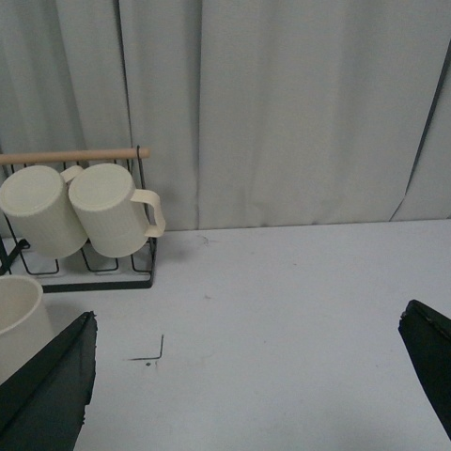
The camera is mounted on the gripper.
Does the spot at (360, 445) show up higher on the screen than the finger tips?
No.
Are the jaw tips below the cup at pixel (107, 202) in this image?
Yes.
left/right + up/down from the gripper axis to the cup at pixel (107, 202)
It's 0.116 metres left and 0.113 metres down in the gripper's frame.
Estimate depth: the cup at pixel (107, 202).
Its depth is about 0.417 metres.
